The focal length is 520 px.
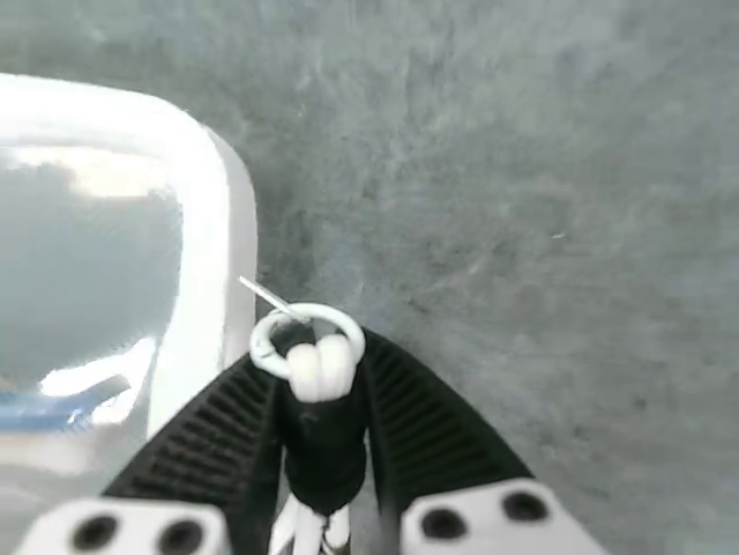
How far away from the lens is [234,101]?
0.14 metres

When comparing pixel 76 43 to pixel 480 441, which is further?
pixel 76 43

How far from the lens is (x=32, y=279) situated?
0.14m

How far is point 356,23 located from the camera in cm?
13.2

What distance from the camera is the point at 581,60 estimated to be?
5.41 inches

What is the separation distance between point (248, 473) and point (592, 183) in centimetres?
11.7

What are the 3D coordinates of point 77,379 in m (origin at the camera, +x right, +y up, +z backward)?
(-0.081, -0.031, -0.149)

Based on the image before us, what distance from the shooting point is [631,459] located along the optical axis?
0.17 m

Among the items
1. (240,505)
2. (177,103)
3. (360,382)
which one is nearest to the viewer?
(240,505)

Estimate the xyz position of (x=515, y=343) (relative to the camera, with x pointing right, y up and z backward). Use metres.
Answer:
(0.045, -0.022, -0.157)

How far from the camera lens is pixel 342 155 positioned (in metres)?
0.14

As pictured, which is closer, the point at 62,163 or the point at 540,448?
the point at 62,163

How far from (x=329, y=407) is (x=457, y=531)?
38 millimetres

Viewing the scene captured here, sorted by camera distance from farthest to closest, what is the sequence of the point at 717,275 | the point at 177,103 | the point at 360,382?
1. the point at 717,275
2. the point at 177,103
3. the point at 360,382

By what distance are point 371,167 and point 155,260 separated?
6.3cm

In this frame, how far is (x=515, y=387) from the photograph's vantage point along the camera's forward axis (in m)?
0.16

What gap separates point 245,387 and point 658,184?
0.12 m

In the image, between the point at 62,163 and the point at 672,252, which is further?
the point at 672,252

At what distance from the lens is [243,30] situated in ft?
0.43

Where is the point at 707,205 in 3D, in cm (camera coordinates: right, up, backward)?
(9.7, 1.9, -14.9)

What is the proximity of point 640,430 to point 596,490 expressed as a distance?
0.96 inches

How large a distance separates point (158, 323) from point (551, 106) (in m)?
0.12

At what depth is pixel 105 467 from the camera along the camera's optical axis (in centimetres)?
15.4
